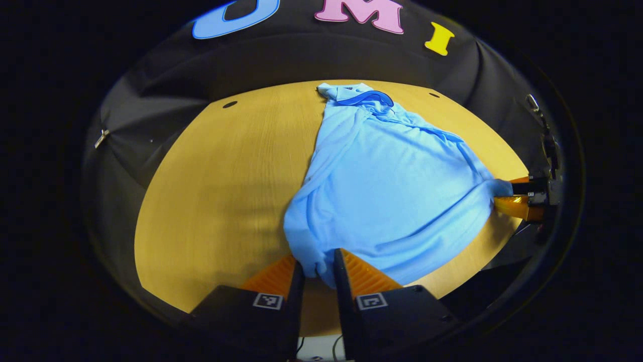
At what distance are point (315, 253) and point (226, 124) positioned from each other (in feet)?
1.299

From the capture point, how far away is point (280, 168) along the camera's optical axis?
0.223 meters

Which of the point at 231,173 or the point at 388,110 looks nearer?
the point at 231,173

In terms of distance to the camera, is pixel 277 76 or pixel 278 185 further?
pixel 277 76

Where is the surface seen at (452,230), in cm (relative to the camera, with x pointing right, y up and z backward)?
(16.0, -6.3, -13.7)

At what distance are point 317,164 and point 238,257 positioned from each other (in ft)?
0.540

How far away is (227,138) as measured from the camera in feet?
0.956

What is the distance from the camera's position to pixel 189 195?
199mm

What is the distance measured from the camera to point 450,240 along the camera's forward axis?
0.129 metres

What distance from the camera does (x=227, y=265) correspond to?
0.136 metres

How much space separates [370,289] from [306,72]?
667 mm

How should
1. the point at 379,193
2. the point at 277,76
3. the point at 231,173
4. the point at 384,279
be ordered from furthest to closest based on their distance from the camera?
the point at 277,76 → the point at 231,173 → the point at 379,193 → the point at 384,279

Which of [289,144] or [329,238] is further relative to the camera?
[289,144]

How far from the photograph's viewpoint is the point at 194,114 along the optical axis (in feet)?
1.440

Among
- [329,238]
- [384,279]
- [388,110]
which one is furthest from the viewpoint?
[388,110]

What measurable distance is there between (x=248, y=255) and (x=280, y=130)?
24.7cm

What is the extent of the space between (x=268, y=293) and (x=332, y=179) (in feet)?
0.522

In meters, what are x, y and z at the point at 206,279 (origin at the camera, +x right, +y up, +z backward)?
(-0.134, -0.129, -0.120)

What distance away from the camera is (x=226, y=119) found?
35.5 centimetres

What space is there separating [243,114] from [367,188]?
38.1cm

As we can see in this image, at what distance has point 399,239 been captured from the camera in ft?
0.474

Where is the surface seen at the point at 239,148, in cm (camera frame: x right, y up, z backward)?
(-14.8, 7.4, -26.3)

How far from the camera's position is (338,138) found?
244mm
